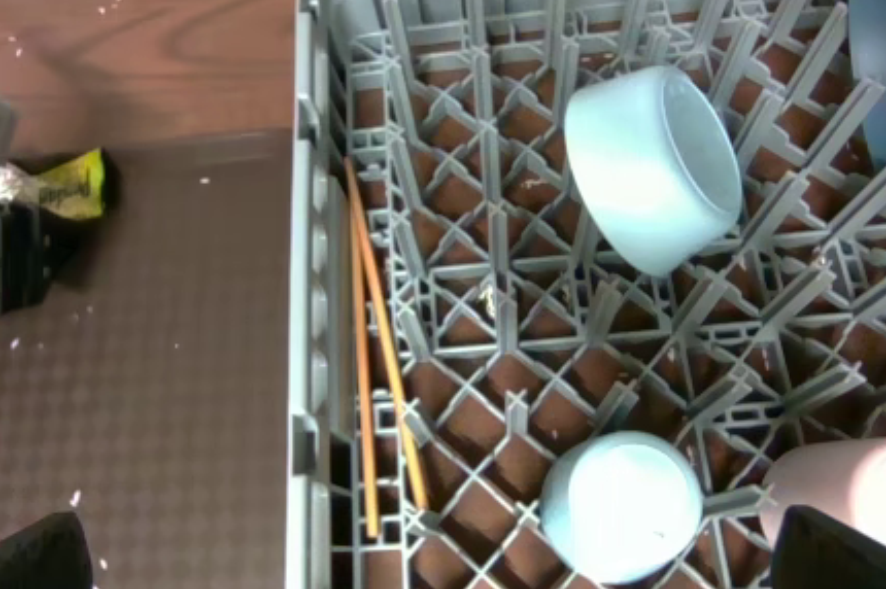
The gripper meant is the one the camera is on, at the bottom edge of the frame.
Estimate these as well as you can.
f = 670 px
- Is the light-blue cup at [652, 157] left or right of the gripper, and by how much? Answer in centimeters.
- It's 10.8 centimeters right.
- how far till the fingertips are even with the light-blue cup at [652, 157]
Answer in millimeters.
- The light-blue cup at [652, 157]: 266 millimeters.
